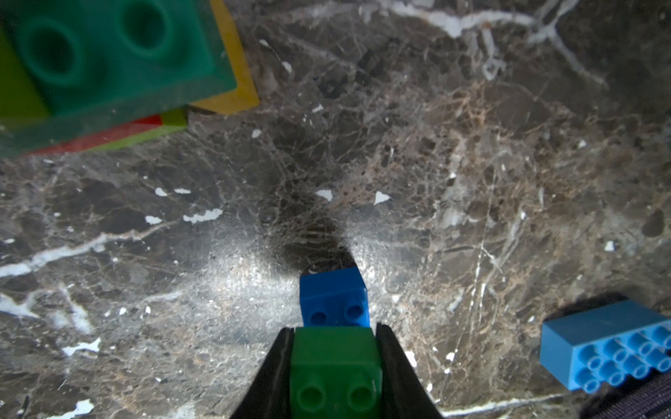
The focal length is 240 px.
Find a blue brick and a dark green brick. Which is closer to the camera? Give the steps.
Blue brick: at (334, 298), depth ≈ 10.7 cm
Dark green brick: at (120, 54), depth ≈ 4.3 cm
Depths: 4.3 < 10.7
Answer: dark green brick
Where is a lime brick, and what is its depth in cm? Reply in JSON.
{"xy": [173, 118], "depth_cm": 9.1}
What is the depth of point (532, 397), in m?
0.169
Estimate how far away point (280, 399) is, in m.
0.067
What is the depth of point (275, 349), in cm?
7.9
